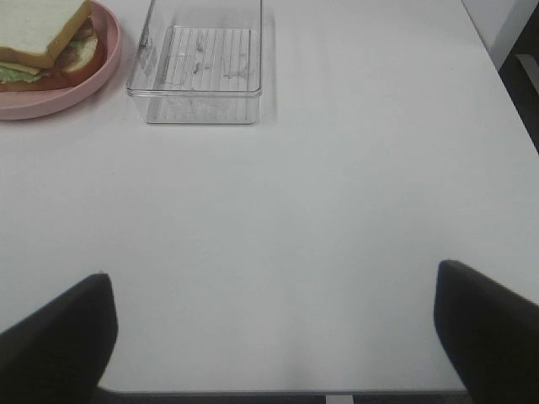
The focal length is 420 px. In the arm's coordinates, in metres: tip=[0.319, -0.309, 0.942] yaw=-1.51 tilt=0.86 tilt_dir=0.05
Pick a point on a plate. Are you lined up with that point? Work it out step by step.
Plate: at (77, 93)
Going straight down, the gripper lands at: (258, 370)
Gap right in the picture: about -0.191 m
Gap up in the picture: about 0.270 m
Picture right, in the arm's axes = (cos(yaw), sin(yaw)) = (cos(-1.51), sin(-1.51)) = (0.061, -0.998)
Picture up, in the arm's axes = (-sin(yaw), cos(yaw)) = (0.998, 0.061)
Move = gap right * picture right + gap up * picture up = -0.191 * (0.061, -0.998) + 0.270 * (0.998, 0.061) = (0.258, 0.207) m
Goal = tip + move = (0.319, -0.309) + (0.258, 0.207) = (0.577, -0.102) m
Distance to move = sqrt(0.258^2 + 0.207^2) = 0.331 m
Lined up (within 0.02 m)? 0.331 >= 0.02, so no
